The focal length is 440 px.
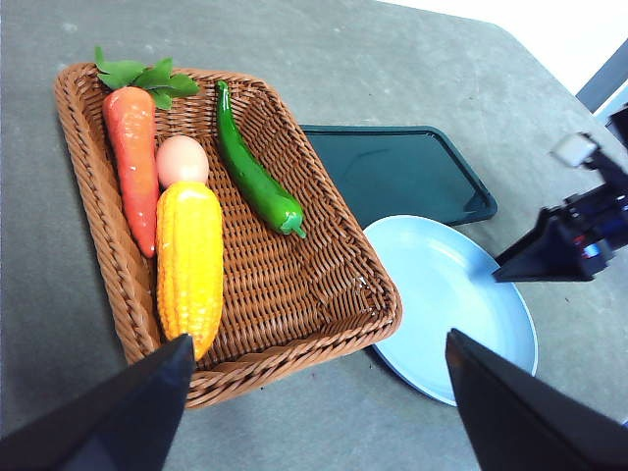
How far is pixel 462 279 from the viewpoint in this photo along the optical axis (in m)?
0.49

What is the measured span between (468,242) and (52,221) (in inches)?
15.55

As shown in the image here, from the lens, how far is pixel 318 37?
702 millimetres

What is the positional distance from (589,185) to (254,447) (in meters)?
0.71

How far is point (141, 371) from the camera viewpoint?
98 millimetres

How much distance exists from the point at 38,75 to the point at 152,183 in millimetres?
196

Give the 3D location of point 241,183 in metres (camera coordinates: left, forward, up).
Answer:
(0.073, 0.407, 0.049)

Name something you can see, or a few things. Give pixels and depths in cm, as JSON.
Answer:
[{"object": "brown wicker basket", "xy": [324, 293], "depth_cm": 37.7}, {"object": "carrot", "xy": [133, 162], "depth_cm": 34.5}]

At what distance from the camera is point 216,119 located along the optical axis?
431 millimetres

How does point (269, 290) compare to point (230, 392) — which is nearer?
point (230, 392)

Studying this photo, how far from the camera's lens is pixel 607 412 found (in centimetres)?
45.0

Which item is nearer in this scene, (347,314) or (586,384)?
(347,314)

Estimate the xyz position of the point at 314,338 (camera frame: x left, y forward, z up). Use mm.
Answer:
(5, 328, -75)

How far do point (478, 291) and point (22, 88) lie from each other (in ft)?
1.61

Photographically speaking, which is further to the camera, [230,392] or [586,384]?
[586,384]

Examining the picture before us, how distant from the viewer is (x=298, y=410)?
1.079 ft

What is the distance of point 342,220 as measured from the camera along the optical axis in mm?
379

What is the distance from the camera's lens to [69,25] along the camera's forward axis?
0.49 m
